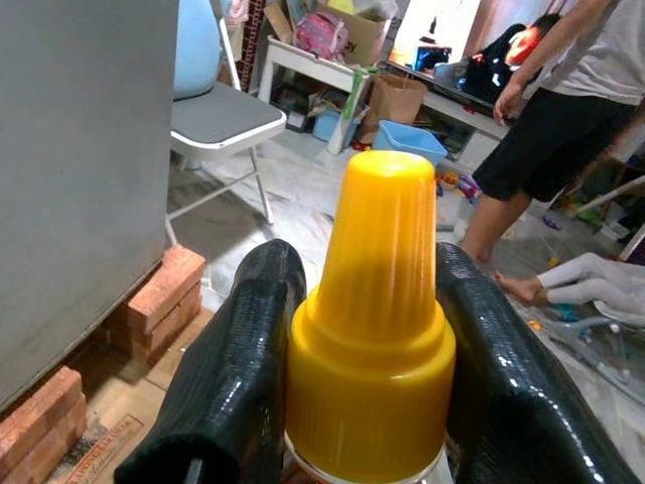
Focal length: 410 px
Distance (the yellow cap located at (x=372, y=293), pixel (x=22, y=362)) = 67.5 cm
depth to pixel (x=183, y=137) = 88.5 cm
pixel (x=521, y=301) distance from lens = 144.4 cm
